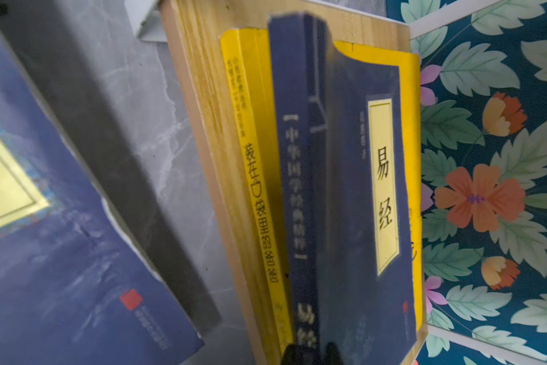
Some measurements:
Q: From the camera's point of view, which way should the gripper move to get away from the navy book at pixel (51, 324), right or left?
A: Right.
Q: When listing objects in order starting from the image's left edge, does the navy book come before or after the gripper?
A: Before.
